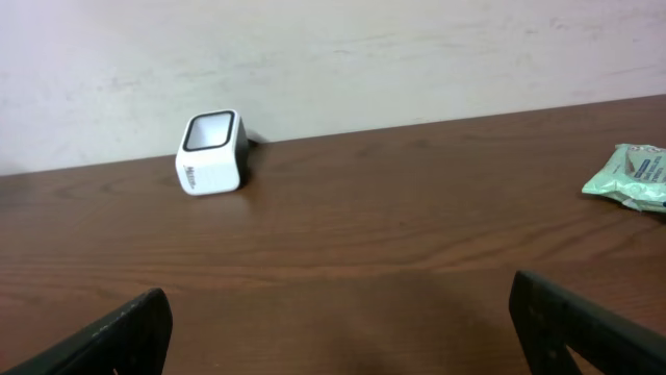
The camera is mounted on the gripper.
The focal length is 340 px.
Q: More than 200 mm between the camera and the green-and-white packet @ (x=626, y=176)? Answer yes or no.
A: Yes
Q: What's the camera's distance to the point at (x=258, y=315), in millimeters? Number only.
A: 299
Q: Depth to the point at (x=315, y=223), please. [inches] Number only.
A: 15.8
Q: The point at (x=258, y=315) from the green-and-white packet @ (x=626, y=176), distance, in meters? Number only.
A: 0.392
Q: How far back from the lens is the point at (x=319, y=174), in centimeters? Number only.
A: 49.8
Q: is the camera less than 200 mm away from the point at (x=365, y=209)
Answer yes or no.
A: No
